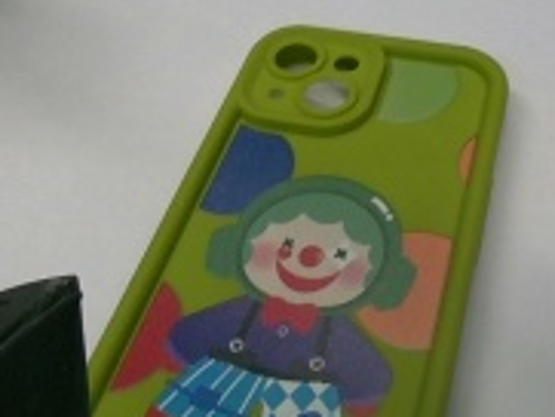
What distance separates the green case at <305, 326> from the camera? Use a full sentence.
Looking through the camera, the green case at <305, 326> is about 0.145 metres away.
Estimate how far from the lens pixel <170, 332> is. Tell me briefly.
The camera depth at pixel <170, 332> is 0.149 metres.
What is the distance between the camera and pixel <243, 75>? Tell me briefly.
The z-distance from the camera to pixel <243, 75> is 0.194 metres.
